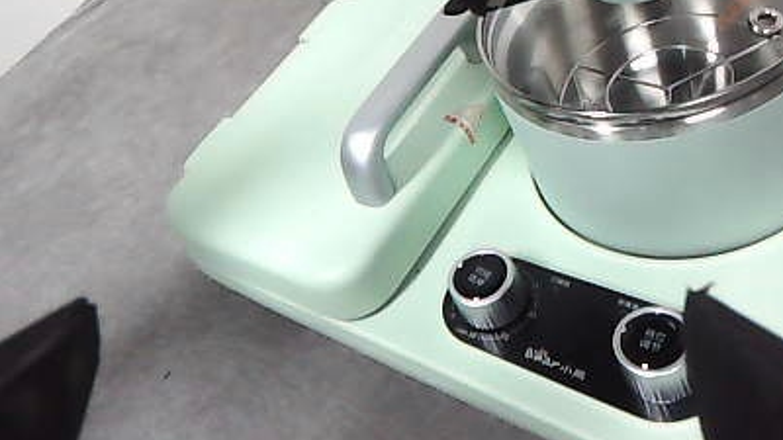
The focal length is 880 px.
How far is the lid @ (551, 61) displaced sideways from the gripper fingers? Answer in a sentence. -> In the left-right direction, the lid @ (551, 61) is displaced from the claw by 3.0 inches right.
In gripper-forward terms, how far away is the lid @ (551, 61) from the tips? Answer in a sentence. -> Along the gripper's pointing direction, the lid @ (551, 61) lies ahead of the fingertips by 11.4 inches.
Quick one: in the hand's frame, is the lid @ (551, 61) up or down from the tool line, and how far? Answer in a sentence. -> The up/down offset of the lid @ (551, 61) from the tool axis, in the gripper's frame, is 2.2 inches down.
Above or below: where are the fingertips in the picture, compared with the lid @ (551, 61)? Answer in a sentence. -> In the picture, the fingertips are below the lid @ (551, 61).
